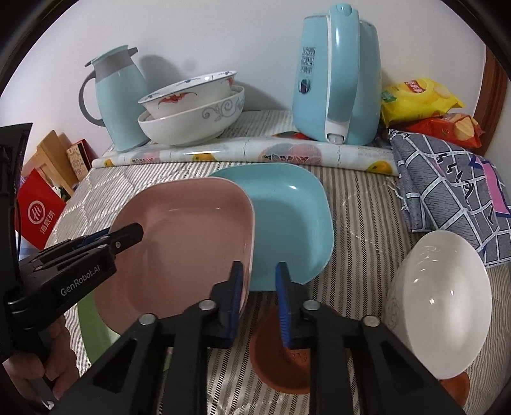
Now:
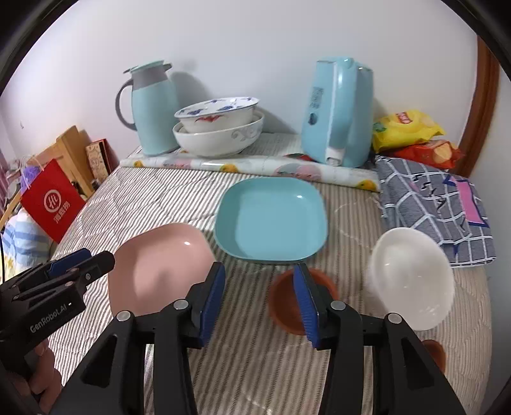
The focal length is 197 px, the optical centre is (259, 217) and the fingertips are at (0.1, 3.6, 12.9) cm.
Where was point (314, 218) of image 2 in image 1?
[315, 216]
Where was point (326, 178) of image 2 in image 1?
[327, 160]
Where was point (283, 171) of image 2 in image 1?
[271, 155]
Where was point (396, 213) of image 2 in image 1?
[421, 205]
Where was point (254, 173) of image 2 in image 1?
[233, 160]
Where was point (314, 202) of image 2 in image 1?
[314, 193]
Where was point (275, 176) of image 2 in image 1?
[261, 161]
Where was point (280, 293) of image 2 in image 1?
[265, 339]
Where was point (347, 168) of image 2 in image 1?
[354, 146]
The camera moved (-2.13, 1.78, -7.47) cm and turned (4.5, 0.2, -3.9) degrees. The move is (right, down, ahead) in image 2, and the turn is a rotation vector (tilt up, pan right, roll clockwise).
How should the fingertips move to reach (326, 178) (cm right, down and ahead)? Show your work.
Same point in image 1: (327, 160)
Lens distortion: small
Without the rotation = (327, 160) rotated by (-4.5, -0.2, 3.9) degrees = (328, 181)
Parallax in y = 181 - 178 = 3 px, too small to triangulate
Estimated depth ≈ 31.5 cm
Right of the camera ≈ 11.2 cm
Down from the camera ≈ -6.7 cm
From the fingertips = (right, down, depth) - fingertips = (11.2, -6.7, 31.5) - (0.1, 3.6, 12.9) = (11.1, -10.3, 18.6) cm
Would the fingertips close on that exact spot? no
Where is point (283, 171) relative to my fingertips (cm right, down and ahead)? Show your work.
Same point in image 1: (271, 155)
Lens distortion: small
Without the rotation = (271, 155) rotated by (-4.5, -0.2, 3.9) degrees = (274, 173)
Parallax in x = 274 - 283 = -9 px, too small to triangulate
Estimated depth ≈ 32.9 cm
Right of the camera = (x - centre x) · depth / focal length = (283 - 259) · 32.9 / 197 = 4.0 cm
Down from the camera = (y - centre y) · depth / focal length = (171 - 217) · 32.9 / 197 = -7.7 cm
From the fingertips = (right, down, depth) - fingertips = (4.0, -7.7, 32.9) - (0.1, 3.6, 12.9) = (3.9, -11.3, 20.0) cm
Would the fingertips close on that exact spot? no
